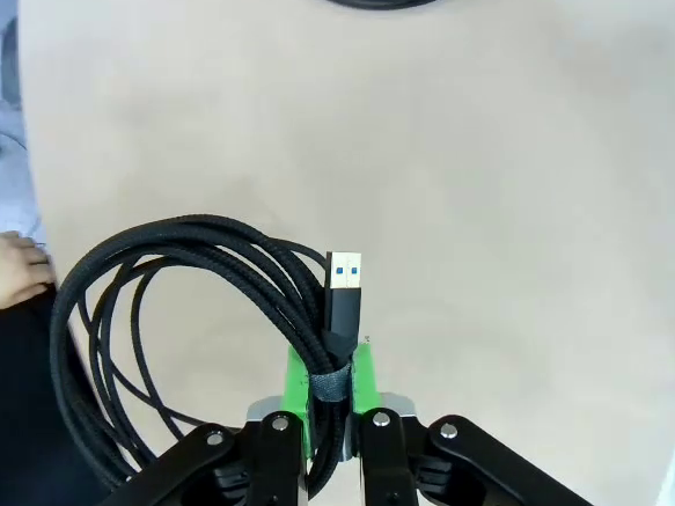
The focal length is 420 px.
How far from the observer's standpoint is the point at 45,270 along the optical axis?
450 mm

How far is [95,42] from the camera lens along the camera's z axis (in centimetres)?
27.8

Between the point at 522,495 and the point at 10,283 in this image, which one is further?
the point at 10,283

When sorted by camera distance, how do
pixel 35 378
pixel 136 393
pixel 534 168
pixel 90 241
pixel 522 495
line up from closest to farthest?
1. pixel 522 495
2. pixel 534 168
3. pixel 90 241
4. pixel 136 393
5. pixel 35 378

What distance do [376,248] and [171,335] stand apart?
18.4 cm

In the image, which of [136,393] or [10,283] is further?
[10,283]

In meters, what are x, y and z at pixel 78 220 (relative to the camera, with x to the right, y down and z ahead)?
(-0.224, -0.030, 0.316)

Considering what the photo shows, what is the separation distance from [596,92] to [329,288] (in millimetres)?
262

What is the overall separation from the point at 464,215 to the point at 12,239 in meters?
0.515

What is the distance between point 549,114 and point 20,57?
0.458m

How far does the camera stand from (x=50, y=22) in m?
0.276

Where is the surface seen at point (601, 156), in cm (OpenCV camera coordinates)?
(19.5, -7.3, 26.4)

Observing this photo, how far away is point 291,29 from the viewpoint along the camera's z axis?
0.266m

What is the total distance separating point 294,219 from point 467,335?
155 mm

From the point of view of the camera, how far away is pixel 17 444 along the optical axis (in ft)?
1.091

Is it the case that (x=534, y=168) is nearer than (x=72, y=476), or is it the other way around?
(x=534, y=168)

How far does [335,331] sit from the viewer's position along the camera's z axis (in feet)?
0.435

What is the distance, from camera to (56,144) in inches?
11.89

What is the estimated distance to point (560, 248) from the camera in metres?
0.283

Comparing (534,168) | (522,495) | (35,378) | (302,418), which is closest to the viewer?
(522,495)

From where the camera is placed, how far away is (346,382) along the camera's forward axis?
5.34 inches

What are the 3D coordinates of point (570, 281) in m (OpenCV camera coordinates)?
(0.177, 0.021, 0.287)
